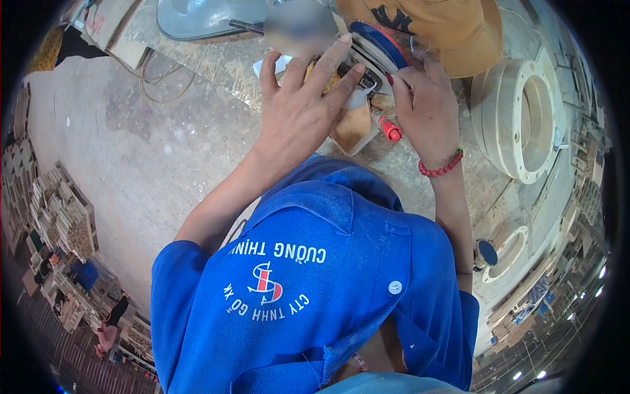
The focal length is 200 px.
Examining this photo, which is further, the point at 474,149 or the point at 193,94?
the point at 193,94

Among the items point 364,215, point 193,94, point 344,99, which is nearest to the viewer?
point 364,215

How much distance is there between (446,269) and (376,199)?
152 mm

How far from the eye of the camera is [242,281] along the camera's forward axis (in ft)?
0.45

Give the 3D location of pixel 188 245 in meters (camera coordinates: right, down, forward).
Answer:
(-0.146, 0.056, 0.211)

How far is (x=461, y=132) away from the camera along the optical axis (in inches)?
13.59

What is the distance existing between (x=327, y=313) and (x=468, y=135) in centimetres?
48.6

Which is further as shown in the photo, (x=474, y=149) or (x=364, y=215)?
(x=474, y=149)

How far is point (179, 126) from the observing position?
1.08 metres

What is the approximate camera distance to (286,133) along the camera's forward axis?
20.3 cm

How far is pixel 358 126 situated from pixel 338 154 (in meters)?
0.09

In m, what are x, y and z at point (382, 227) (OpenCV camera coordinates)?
(0.068, 0.026, 0.176)

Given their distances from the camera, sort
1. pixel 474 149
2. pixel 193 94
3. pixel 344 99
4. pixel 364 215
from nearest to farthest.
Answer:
pixel 364 215 → pixel 344 99 → pixel 474 149 → pixel 193 94

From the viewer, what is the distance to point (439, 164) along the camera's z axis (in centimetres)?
18.3

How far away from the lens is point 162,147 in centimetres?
113.4

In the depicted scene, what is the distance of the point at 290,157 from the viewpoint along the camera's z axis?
0.22 metres

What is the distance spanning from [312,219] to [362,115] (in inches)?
8.28

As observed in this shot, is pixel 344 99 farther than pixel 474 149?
No

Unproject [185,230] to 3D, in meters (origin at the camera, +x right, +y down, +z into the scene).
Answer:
(-0.180, 0.045, 0.253)

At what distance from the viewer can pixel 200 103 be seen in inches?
40.61

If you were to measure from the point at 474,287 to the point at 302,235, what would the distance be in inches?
38.18

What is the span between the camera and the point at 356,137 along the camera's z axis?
0.30 metres

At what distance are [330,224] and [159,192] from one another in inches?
65.09
